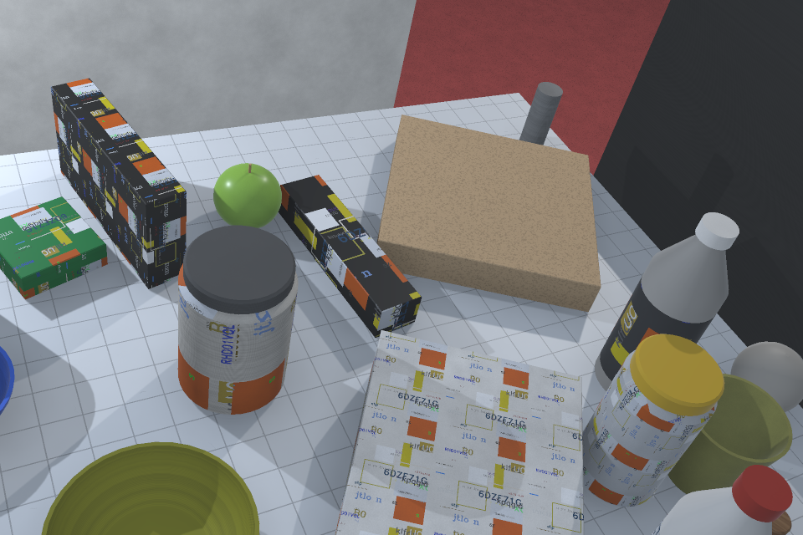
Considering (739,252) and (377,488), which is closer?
(377,488)

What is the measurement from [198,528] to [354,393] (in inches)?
6.92

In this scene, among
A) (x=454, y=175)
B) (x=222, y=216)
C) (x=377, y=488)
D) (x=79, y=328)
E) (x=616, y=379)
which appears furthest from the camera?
(x=454, y=175)

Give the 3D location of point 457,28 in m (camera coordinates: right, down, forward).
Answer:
(0.207, -0.889, 3.150)

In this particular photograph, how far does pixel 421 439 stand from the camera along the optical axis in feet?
2.061

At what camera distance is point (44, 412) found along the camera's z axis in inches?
25.84

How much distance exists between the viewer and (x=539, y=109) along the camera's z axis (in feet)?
3.261

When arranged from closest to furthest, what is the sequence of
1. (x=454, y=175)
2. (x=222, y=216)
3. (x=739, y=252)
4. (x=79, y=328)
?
1. (x=79, y=328)
2. (x=222, y=216)
3. (x=454, y=175)
4. (x=739, y=252)

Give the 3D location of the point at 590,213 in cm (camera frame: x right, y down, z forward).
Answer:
(20.2, -5.7, 90.1)

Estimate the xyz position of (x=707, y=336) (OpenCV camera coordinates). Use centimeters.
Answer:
(30.9, 7.0, 85.6)

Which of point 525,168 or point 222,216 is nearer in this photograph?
point 222,216

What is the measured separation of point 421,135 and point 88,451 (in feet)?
1.620

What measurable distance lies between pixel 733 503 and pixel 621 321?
266mm

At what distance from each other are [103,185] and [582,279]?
0.457 meters

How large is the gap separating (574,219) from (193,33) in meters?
0.640

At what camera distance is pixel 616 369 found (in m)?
0.759

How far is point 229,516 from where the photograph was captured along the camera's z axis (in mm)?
606

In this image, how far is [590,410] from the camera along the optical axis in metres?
0.759

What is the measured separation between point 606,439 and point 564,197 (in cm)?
33.2

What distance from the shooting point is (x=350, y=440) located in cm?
69.0

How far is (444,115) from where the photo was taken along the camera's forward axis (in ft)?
3.444

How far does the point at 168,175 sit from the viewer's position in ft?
2.367
